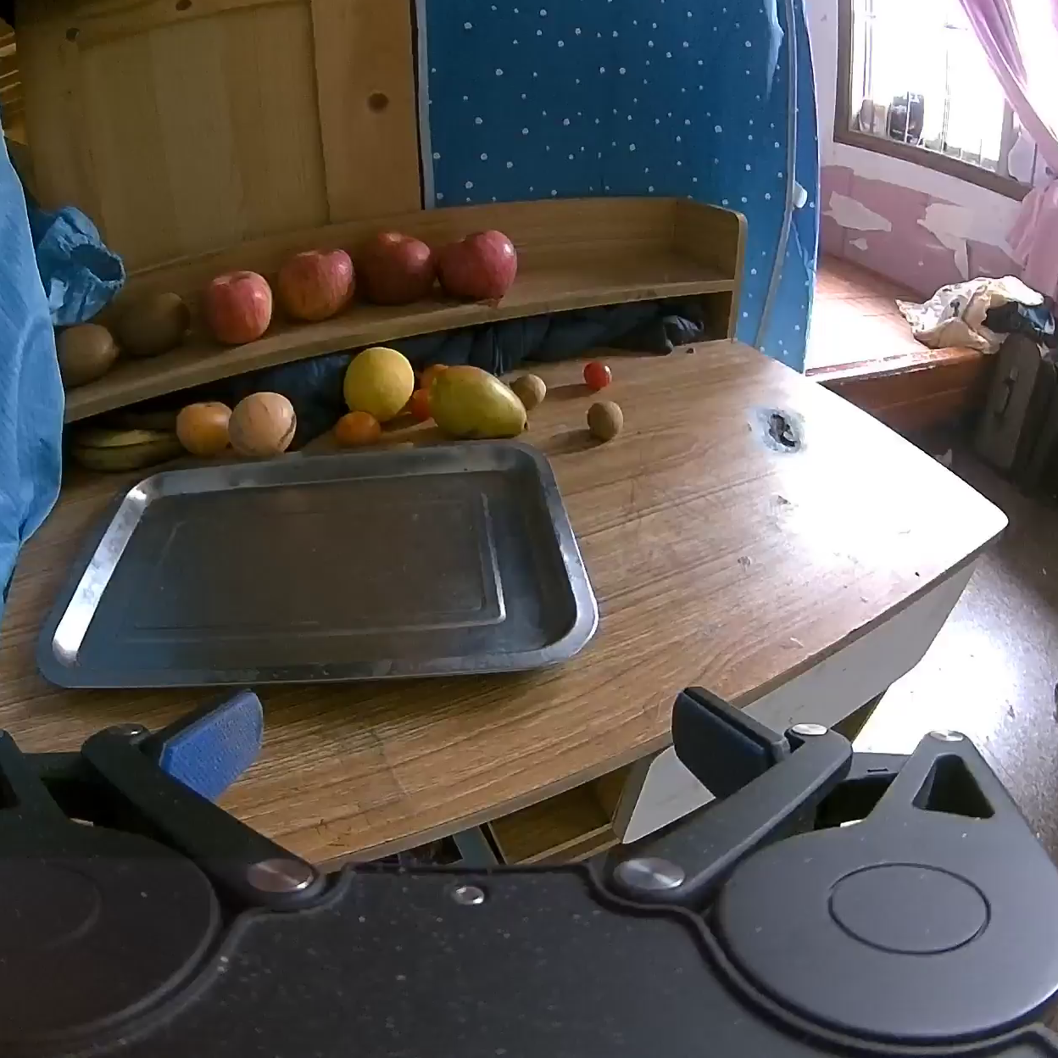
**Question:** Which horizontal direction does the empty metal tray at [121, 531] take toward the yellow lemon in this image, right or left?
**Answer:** right

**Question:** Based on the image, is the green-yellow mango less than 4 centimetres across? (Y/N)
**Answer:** N

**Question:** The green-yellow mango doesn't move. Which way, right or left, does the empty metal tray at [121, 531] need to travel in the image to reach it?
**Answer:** right

